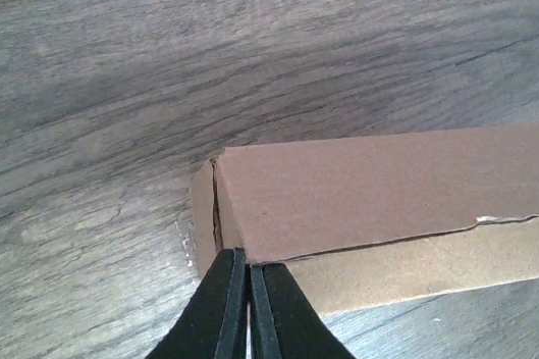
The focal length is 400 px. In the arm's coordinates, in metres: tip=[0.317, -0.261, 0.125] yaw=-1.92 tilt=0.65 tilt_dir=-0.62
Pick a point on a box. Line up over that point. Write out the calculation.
Box: pixel (376, 219)
Where the gripper would land: (207, 237)
Error right in the image: about 0.029 m
Error up in the image: about 0.012 m
Image right, in the arm's axes = (cos(yaw), sin(yaw)) = (cos(-1.92), sin(-1.92)) = (-0.342, -0.940)
Image up, in the arm's axes = (-sin(yaw), cos(yaw)) = (0.940, -0.342)
Move = error right * image right + error up * image up = 0.029 * (-0.342, -0.940) + 0.012 * (0.940, -0.342) = (0.001, -0.031) m
Target = tip + move = (0.317, -0.261) + (0.001, -0.031) = (0.318, -0.292) m
Distance to move = sqrt(0.001^2 + (-0.031)^2) = 0.031 m
Lined up already (within 0.02 m)? 0.031 >= 0.02, so no
